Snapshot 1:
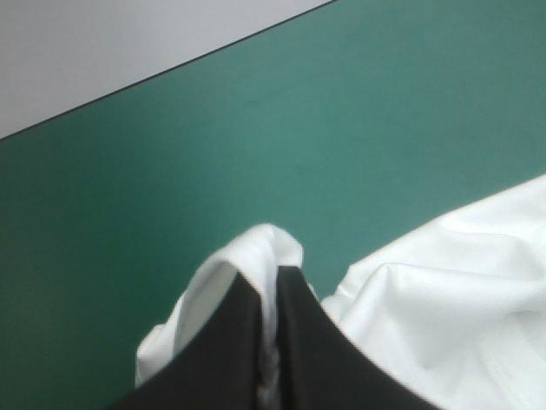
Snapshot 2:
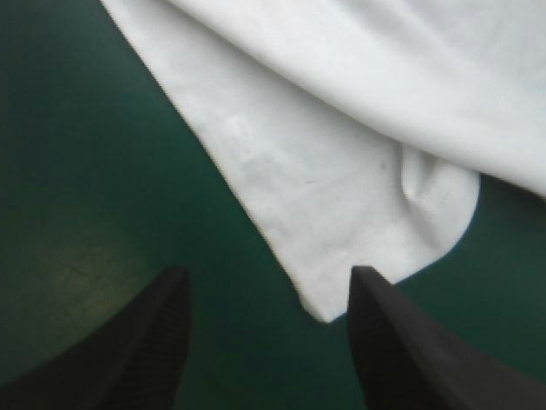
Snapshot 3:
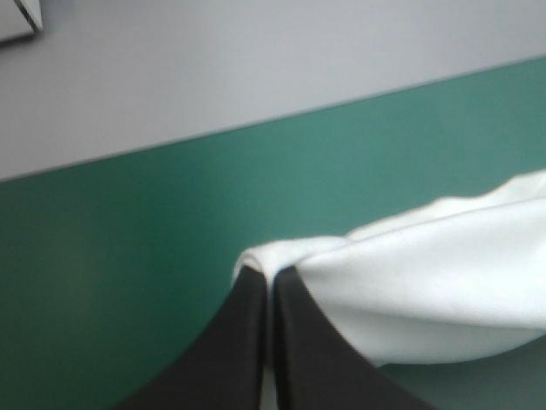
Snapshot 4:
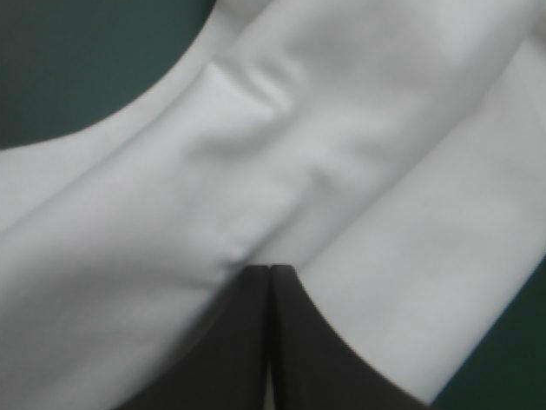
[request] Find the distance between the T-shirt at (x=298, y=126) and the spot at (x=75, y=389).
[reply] 8.8 cm.
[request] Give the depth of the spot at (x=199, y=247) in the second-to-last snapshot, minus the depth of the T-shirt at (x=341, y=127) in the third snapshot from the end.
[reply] 22.2 cm.
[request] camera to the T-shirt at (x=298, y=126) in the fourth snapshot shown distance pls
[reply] 12.1 cm.
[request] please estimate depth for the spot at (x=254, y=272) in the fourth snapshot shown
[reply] 11.1 cm.
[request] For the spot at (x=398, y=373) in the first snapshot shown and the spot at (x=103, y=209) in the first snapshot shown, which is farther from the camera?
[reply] The spot at (x=103, y=209) in the first snapshot shown.
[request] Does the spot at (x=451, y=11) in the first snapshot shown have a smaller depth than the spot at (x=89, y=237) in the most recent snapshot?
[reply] No.
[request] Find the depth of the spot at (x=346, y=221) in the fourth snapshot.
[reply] 13.1 cm.
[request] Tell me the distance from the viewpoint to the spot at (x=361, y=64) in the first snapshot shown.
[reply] 29.3 cm.
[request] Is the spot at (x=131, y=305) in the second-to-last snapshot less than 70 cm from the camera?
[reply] Yes.
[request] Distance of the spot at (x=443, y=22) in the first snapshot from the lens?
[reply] 30.1 cm.
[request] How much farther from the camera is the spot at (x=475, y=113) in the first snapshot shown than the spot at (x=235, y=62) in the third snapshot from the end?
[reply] 8.8 cm.
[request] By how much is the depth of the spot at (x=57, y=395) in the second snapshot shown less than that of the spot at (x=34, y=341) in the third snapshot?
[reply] 32.1 cm.
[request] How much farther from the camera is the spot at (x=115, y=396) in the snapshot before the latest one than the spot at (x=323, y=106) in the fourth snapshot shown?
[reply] 23.4 cm.
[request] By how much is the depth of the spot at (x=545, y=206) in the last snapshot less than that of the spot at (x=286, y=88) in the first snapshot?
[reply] 13.5 cm.
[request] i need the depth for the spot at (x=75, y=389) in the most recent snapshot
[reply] 10.7 cm.
